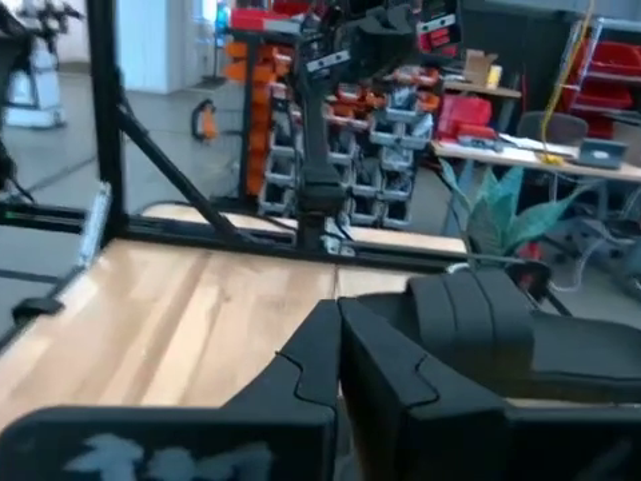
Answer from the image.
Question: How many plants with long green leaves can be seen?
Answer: One

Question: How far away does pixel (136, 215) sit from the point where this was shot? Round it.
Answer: 0.82 m

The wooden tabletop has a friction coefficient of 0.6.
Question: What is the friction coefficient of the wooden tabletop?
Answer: The wooden tabletop's friction coefficient is 0.6.

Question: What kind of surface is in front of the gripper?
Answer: A light wooden tabletop

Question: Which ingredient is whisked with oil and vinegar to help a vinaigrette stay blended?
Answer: Mustard

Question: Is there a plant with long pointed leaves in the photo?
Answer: Yes, there is a green plant with long pointed leaves on the right.

